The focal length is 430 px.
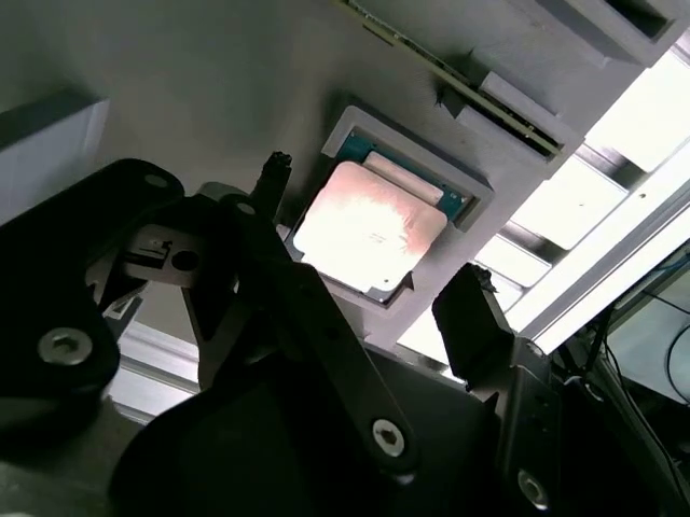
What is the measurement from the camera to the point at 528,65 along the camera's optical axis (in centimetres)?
12.9

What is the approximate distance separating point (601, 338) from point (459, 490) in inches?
41.24

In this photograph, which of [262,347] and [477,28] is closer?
[262,347]

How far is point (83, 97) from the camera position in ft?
0.449

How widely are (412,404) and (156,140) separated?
0.399 ft

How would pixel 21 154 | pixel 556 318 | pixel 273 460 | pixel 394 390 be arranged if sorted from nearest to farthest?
pixel 273 460 → pixel 394 390 → pixel 21 154 → pixel 556 318

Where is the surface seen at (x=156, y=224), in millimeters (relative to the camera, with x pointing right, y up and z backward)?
(-40, 7, -92)

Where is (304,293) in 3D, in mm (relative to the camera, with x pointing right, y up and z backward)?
(-8, -7, -86)

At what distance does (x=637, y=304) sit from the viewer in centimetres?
107.9

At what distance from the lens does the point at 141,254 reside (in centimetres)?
9.3

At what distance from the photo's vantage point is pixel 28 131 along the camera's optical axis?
0.110m

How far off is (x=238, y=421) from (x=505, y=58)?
0.125 metres

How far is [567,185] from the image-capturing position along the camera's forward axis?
0.520 ft

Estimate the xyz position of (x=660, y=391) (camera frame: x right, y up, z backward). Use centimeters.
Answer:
(95.0, -40.5, -126.6)

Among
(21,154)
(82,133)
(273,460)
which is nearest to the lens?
(273,460)

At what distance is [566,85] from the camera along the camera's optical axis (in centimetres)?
13.2

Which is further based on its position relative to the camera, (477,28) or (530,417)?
(477,28)

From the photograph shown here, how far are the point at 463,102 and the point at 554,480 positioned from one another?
91 millimetres

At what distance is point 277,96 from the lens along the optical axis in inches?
5.39

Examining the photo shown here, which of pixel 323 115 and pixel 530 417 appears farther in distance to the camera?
pixel 323 115

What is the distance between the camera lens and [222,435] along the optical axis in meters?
0.060

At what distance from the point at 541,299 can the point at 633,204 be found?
2.10 inches

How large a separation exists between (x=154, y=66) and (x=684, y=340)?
1436 mm
